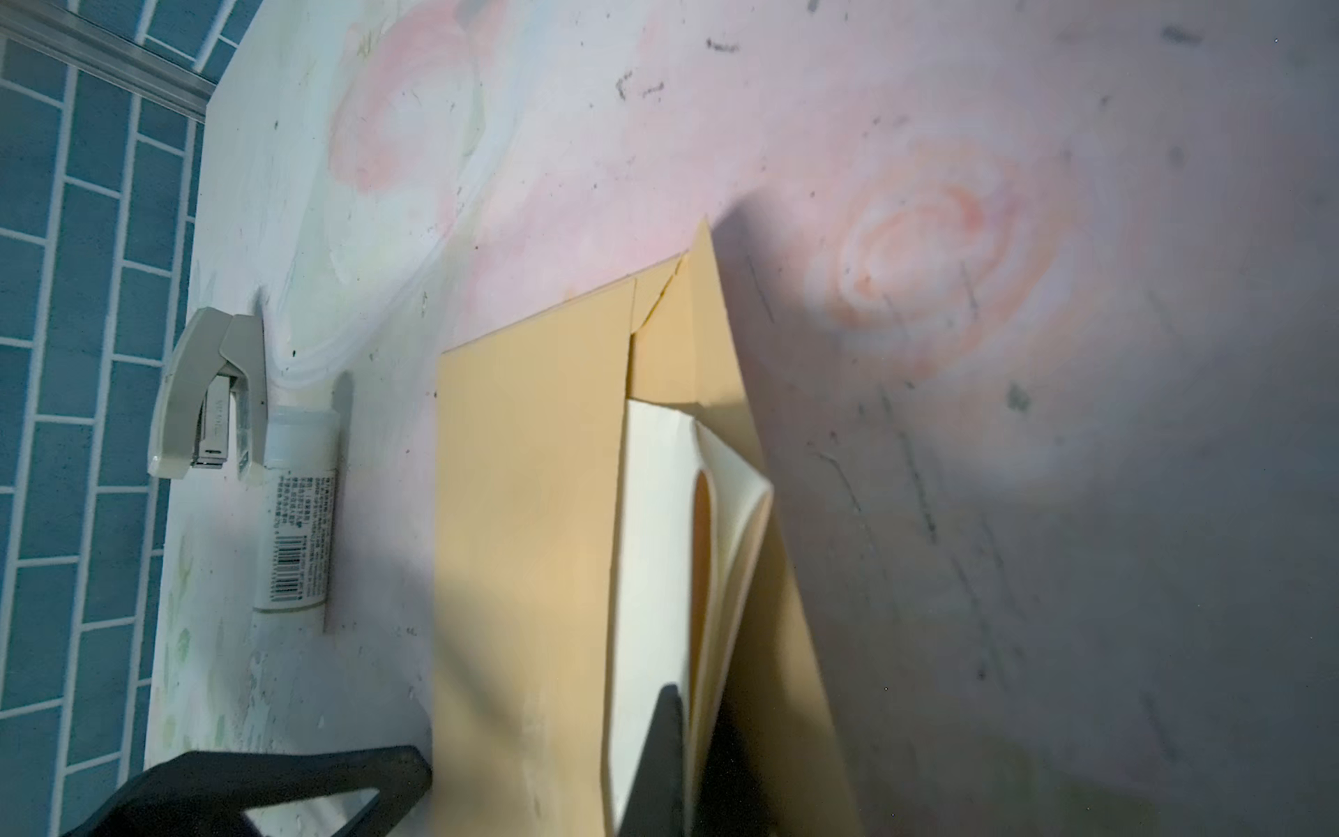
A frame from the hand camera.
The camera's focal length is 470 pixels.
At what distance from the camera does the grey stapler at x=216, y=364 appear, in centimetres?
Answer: Measured from the camera, the grey stapler at x=216, y=364 is 28.3 cm away.
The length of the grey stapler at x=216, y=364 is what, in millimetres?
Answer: Taking its longest dimension, the grey stapler at x=216, y=364 measures about 96 mm.
